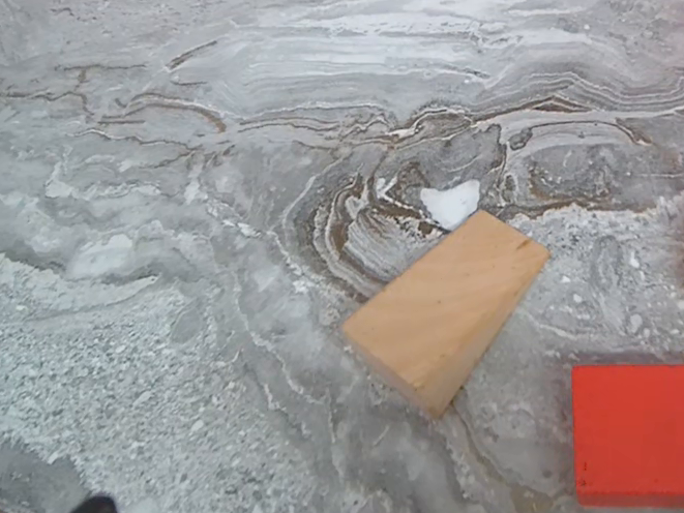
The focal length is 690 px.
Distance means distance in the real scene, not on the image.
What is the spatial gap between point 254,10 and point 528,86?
137mm

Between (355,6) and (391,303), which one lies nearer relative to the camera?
(391,303)

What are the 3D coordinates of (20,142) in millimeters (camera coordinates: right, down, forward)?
(-133, -48, 323)

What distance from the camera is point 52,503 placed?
0.24 m

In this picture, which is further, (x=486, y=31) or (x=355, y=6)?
(x=355, y=6)

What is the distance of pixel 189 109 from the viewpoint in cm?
30.1

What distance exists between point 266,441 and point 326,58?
14.4 centimetres

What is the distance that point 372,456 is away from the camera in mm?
210

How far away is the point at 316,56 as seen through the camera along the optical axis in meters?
0.29

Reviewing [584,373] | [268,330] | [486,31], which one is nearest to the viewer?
[584,373]

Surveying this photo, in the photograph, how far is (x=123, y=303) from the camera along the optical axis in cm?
26.4

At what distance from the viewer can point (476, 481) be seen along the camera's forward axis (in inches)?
7.75

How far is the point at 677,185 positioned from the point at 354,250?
10.9cm

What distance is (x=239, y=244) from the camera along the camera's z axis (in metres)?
0.26

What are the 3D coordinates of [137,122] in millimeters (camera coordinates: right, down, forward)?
(-83, -54, 306)

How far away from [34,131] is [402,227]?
6.94 inches

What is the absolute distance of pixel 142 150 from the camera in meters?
0.30

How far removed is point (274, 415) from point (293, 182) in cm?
7.9

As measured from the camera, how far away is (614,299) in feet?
0.67

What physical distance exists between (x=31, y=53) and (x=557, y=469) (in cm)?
29.7

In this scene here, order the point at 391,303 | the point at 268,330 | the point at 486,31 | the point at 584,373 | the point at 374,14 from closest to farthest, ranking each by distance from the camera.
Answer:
the point at 584,373, the point at 391,303, the point at 268,330, the point at 486,31, the point at 374,14

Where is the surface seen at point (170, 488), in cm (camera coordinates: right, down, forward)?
(-4.6, 6.0, 22.7)

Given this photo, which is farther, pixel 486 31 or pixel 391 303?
pixel 486 31
